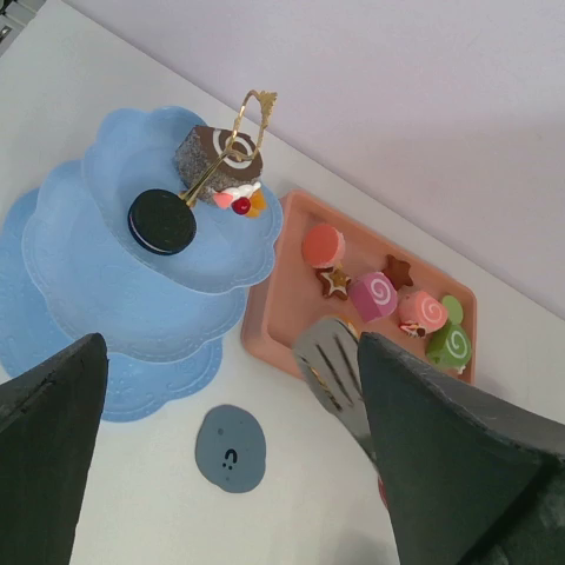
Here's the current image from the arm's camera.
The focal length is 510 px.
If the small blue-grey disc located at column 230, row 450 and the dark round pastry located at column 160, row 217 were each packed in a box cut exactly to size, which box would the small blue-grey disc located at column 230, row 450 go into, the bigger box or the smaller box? the bigger box
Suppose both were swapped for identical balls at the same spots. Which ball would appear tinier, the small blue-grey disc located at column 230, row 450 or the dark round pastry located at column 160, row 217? the small blue-grey disc
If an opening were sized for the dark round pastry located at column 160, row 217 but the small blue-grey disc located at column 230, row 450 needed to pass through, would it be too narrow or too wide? too narrow
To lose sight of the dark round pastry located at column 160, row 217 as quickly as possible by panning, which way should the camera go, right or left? right
